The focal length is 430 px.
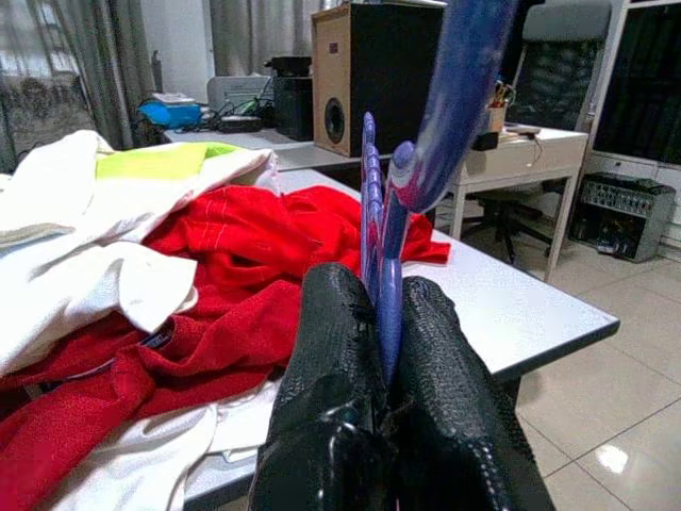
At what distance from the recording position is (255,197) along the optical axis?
393 mm

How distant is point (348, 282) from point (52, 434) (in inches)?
8.49

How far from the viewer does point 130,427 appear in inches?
9.36

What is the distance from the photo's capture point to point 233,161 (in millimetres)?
462

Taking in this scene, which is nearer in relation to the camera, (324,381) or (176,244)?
(324,381)

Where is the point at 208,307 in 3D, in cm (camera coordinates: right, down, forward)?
(-9.4, 3.8, 30.8)

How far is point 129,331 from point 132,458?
7.3 cm

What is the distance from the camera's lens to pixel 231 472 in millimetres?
249

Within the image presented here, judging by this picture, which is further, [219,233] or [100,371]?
[219,233]

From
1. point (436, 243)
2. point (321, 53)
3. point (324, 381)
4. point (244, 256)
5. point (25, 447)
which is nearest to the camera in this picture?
point (324, 381)

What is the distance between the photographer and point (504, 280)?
18.17 inches

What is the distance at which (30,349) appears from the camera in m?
0.23

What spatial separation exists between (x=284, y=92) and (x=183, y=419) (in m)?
1.18

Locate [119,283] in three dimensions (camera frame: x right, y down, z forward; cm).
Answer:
(-12.7, 1.7, 24.9)

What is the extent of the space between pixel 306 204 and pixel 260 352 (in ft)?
0.99

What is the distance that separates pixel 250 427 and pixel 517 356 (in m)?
0.21

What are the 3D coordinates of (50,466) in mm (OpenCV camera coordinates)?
(-137, 101, 206)

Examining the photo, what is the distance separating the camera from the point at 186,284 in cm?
28.6

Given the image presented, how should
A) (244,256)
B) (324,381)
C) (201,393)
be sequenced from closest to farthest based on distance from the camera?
1. (324,381)
2. (201,393)
3. (244,256)

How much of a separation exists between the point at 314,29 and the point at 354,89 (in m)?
0.24

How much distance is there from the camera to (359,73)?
0.98m

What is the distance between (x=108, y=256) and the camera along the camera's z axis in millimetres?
259

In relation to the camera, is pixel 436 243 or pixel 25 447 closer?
pixel 25 447
